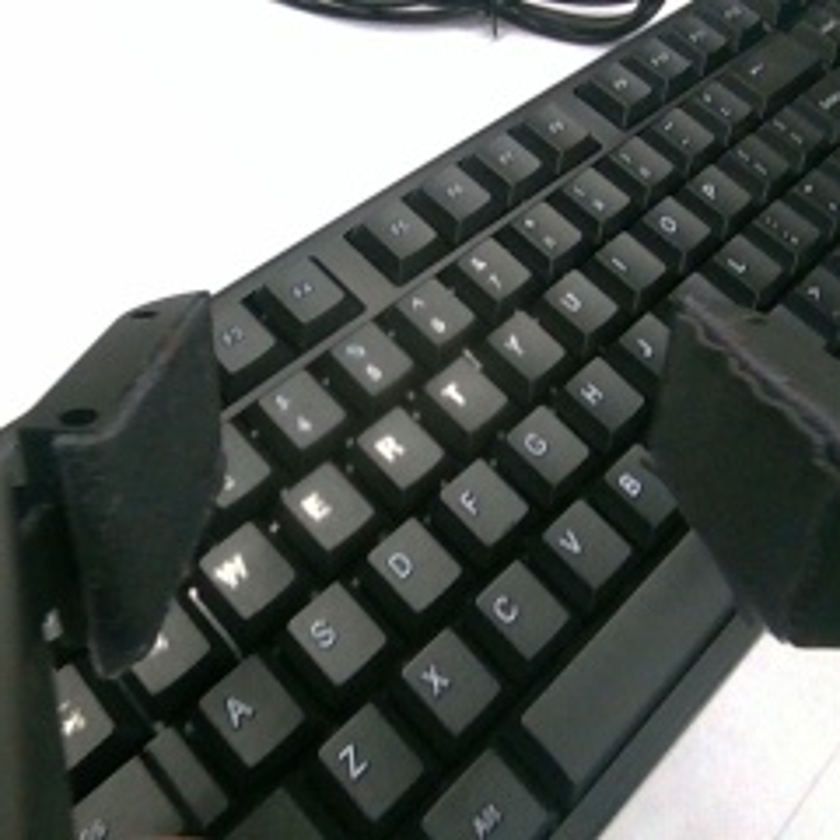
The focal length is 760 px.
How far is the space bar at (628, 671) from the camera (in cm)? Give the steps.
True span ≈ 1.6 cm
Endpoints: (592, 640), (661, 699)
Span in pixels = √((661 − 592)² + (699 − 640)²) = 91 px
Distance from the camera = focal length × true span ÷ span in pixels = 760 × 1.6 ÷ 91 = 13.4 cm
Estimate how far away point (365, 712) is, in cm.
12.8
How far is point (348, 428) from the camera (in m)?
0.15
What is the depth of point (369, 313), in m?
0.17
